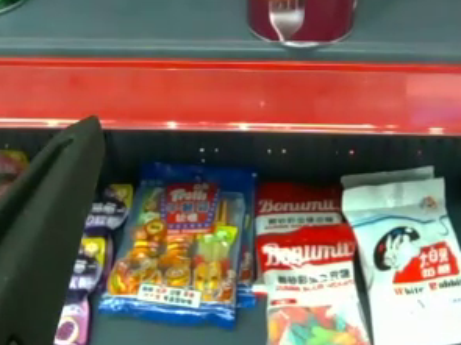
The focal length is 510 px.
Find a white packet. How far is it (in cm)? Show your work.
Position in the image: (421, 300)
Endpoints: (365, 275), (459, 253)
Size in pixels = √((459 - 365)² + (275 - 253)²) = 97 px
Real size ≈ 12.2 cm
Depth = focal length × real size / size in pixels = 510 × 12.2 / 97 = 64.1 cm
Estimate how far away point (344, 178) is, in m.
0.735
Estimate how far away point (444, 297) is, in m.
0.604
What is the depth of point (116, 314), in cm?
60.9
